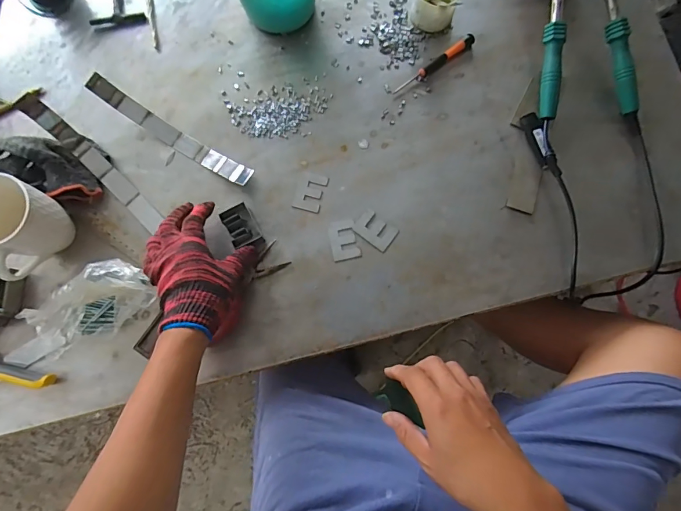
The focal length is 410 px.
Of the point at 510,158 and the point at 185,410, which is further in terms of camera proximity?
the point at 510,158

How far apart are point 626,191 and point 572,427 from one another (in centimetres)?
32.4

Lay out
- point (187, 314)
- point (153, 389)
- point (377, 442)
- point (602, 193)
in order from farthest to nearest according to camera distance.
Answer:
point (602, 193) → point (377, 442) → point (187, 314) → point (153, 389)

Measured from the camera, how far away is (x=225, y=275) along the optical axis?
474 millimetres

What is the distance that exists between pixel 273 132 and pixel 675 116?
57.8cm

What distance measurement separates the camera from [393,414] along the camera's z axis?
399 mm

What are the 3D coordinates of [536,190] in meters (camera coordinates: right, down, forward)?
(0.269, -0.089, 0.555)

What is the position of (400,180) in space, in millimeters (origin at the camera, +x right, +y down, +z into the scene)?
(84, -105, 566)

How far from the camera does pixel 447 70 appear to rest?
0.597 m

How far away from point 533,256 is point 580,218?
0.276 feet

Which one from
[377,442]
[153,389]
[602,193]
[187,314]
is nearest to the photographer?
[153,389]

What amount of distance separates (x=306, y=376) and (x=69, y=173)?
0.426 meters

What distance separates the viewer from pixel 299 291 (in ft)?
1.765

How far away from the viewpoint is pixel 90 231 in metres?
0.557

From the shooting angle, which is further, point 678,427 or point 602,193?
point 602,193

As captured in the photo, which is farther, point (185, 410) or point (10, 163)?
point (10, 163)

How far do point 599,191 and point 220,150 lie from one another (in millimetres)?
524

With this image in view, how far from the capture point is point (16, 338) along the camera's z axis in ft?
1.817

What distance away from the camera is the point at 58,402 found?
511 millimetres

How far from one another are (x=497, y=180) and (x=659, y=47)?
1.027ft

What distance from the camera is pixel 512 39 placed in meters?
0.605

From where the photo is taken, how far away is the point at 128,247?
548 mm

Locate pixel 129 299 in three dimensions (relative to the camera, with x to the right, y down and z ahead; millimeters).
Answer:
(-255, 53, 496)
